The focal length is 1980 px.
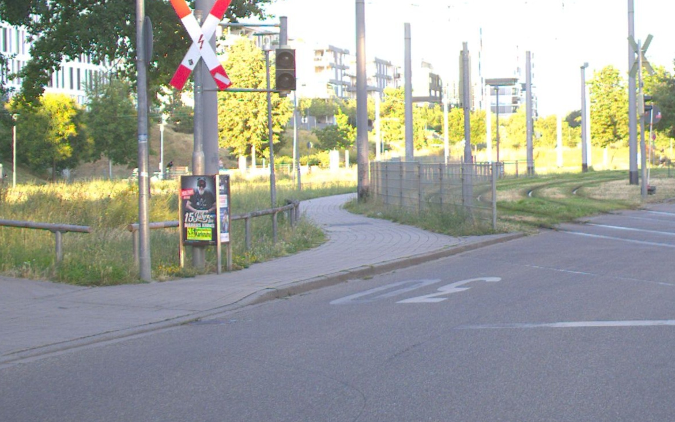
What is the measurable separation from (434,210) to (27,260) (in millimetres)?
19864

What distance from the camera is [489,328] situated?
18.9m

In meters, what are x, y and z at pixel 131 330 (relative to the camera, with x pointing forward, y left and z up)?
(19.58, 2.03, -1.17)

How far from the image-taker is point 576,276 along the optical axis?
26828mm

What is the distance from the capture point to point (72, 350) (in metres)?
17.5

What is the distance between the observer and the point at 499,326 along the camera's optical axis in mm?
19122

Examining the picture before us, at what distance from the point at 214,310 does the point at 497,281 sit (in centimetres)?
555

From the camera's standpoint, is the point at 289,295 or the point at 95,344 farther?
the point at 289,295

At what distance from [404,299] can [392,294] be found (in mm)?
435

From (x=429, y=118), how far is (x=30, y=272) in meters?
51.1

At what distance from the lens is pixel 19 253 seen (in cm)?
2648

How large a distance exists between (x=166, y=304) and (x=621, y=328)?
20.0ft

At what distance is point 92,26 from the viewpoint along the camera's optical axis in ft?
154

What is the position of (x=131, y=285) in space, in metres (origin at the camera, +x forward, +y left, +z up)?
(23.51, 2.44, -0.87)

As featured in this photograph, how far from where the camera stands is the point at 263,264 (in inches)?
1077

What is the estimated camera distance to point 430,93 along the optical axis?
246ft

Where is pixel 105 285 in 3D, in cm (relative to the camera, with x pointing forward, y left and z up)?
(2369, 276, -88)

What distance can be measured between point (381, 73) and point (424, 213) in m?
11.2

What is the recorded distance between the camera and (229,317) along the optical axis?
21.3 metres
